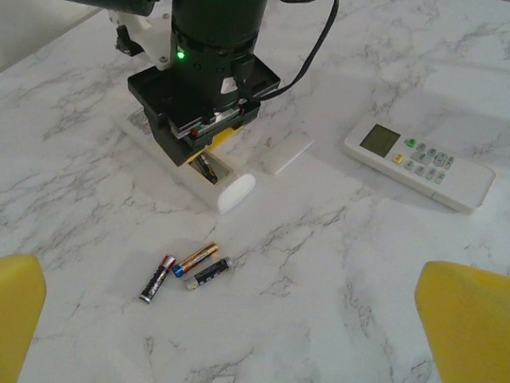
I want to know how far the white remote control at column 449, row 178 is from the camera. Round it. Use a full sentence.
From the viewpoint of this photo, the white remote control at column 449, row 178 is 13in away.
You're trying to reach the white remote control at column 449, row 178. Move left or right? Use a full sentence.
The white remote control at column 449, row 178 lies to the gripper's right.
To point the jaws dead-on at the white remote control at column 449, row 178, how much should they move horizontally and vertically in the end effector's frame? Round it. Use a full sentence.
To center the white remote control at column 449, row 178 on the tool axis, the gripper moves 8in right and 4in down.
